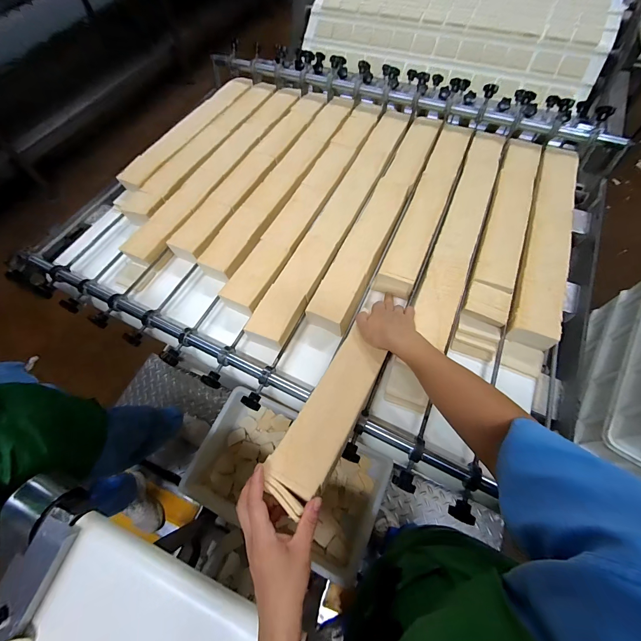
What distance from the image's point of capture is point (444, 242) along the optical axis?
0.637 metres

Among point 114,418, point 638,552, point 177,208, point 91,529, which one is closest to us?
point 638,552

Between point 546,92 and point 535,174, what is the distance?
1.896 ft

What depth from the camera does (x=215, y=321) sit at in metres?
0.643

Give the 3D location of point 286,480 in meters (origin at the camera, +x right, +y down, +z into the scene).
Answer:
(-0.041, 0.199, 0.368)

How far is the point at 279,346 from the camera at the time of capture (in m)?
0.568

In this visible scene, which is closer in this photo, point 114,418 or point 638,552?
point 638,552

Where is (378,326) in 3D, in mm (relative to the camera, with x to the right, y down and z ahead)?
(97, 11, 494)

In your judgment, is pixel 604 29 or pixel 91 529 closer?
pixel 91 529

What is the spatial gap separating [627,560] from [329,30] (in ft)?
5.657

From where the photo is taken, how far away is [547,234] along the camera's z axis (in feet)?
2.029

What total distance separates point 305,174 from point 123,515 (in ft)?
4.363

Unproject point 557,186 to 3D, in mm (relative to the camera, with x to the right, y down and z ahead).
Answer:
(546, -307, 679)

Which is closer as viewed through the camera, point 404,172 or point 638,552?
point 638,552

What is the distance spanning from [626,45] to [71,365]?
2892 millimetres

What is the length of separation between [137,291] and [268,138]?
1.796ft

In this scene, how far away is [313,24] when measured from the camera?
50.05 inches

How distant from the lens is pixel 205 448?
1.128 metres

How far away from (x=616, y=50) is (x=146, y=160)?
1541 mm

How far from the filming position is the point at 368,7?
47.31 inches

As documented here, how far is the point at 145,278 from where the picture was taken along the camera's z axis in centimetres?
71.8

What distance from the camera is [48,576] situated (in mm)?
485

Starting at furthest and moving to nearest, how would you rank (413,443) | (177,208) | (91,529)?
(177,208), (91,529), (413,443)
